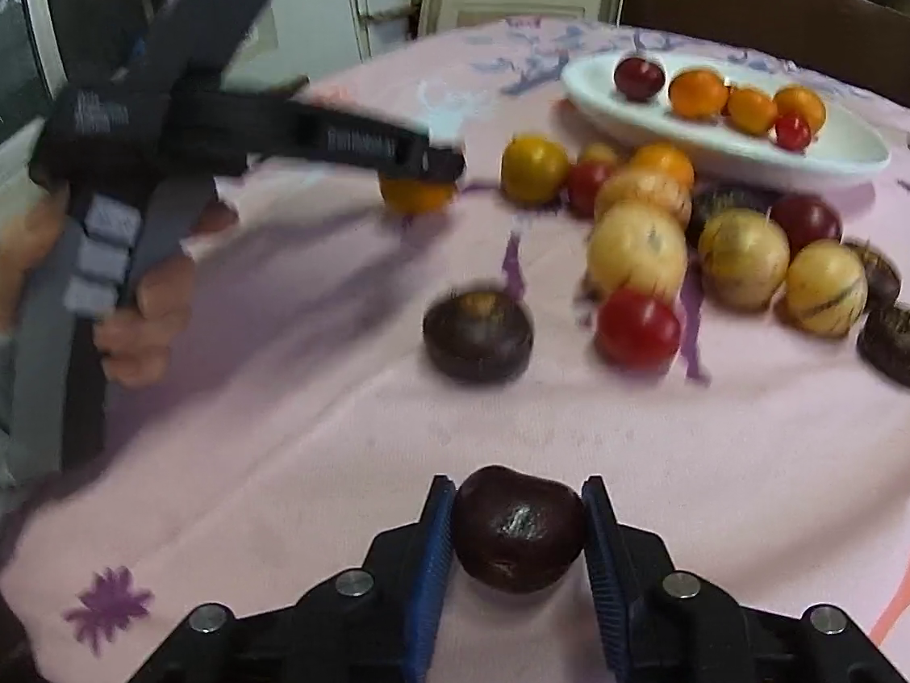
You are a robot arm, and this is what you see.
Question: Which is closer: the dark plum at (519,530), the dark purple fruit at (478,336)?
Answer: dark plum

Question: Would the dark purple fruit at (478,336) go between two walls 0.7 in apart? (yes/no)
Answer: no

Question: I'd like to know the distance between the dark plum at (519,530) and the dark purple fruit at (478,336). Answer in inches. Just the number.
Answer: 3.1

